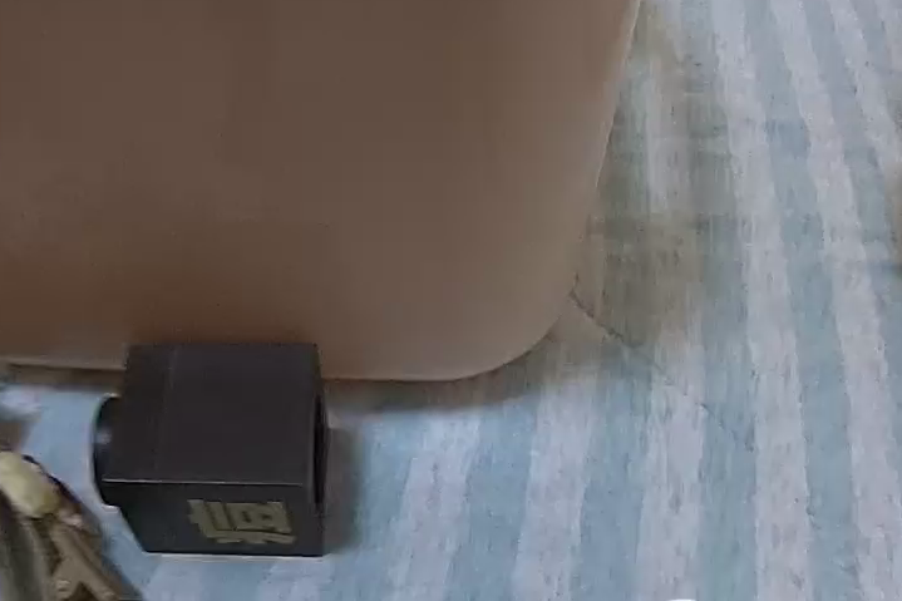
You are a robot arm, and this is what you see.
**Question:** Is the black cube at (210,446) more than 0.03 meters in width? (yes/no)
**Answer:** Yes

